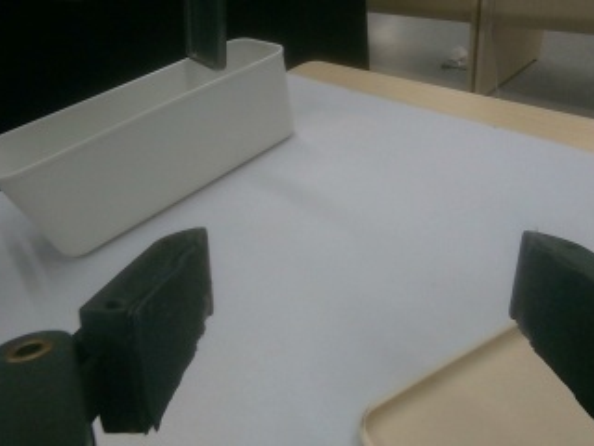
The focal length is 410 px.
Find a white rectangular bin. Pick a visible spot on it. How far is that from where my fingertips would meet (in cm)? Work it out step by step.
Where the fingertips would meet: pixel (356, 246), depth: about 11.2 cm
White rectangular bin: pixel (93, 166), depth: about 32.3 cm
Ahead = object depth - fingertip depth = 32.3 - 11.2 = 21.1 cm
Right of the fingertips: about -19.4 cm
Down from the fingertips: about -5.2 cm
Total distance = sqrt(ahead^2 + right^2 + down^2) = sqrt(21.1^2 + (-19.4)^2 + (-5.2)^2) = 29.1 cm
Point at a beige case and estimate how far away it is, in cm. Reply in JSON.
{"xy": [496, 400], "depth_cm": 20.8}
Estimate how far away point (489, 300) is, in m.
0.255
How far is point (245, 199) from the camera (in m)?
0.380
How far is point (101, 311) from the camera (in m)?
0.063
